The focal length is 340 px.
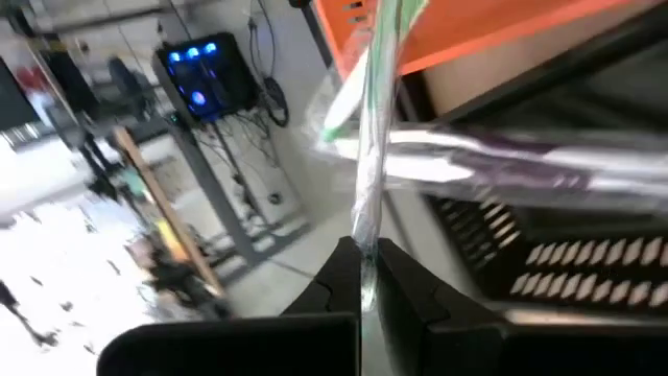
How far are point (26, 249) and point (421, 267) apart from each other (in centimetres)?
339.1

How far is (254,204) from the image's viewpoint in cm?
273.5

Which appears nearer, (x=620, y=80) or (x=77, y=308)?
(x=620, y=80)

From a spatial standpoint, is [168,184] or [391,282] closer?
[391,282]

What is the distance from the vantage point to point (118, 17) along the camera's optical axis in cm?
232.6

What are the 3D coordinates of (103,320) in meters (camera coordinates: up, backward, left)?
(-1.050, -2.733, 1.902)

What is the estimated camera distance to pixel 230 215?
258.4 cm

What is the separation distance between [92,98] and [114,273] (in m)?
1.380

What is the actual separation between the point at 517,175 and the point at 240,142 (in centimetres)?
260.6

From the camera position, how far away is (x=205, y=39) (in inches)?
80.21

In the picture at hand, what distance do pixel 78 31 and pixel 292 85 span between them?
5.376 feet

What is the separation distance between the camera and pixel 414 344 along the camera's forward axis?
2.60 inches

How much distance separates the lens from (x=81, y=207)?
8.511ft

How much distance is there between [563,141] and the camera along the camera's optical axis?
0.438 feet

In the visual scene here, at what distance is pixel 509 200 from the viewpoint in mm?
153

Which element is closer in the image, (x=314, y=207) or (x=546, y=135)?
(x=546, y=135)

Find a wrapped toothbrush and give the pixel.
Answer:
(367, 157)

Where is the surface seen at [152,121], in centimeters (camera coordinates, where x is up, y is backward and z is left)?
(50.1, -241.2, 131.9)
